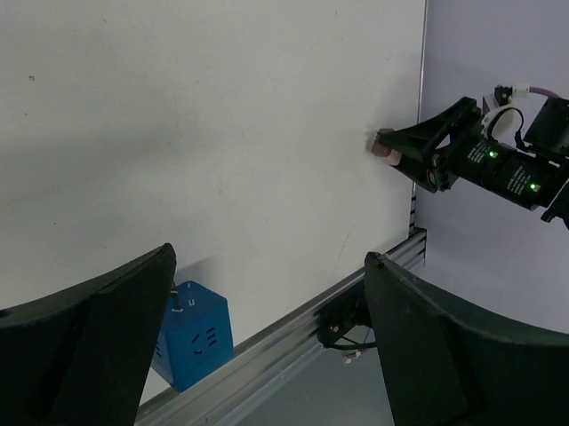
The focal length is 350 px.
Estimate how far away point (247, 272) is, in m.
0.390
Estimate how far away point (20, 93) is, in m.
0.214
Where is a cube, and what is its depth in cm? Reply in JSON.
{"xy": [191, 333], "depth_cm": 27.1}
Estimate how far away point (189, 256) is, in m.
0.329
